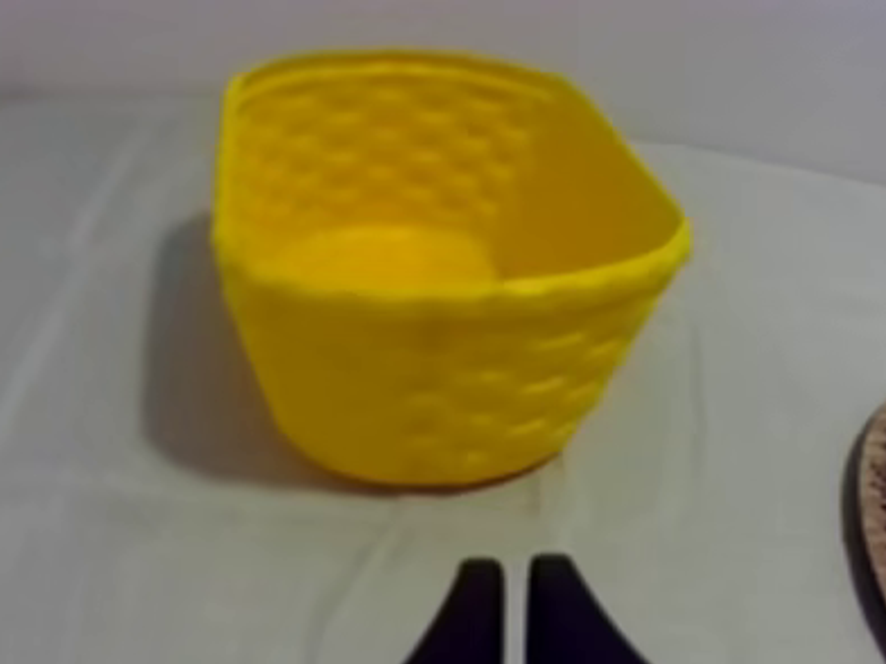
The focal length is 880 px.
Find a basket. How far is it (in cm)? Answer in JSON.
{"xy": [446, 362], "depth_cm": 31.5}
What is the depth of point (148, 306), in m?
0.449
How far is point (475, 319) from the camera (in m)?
0.301
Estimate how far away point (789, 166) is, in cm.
71.9
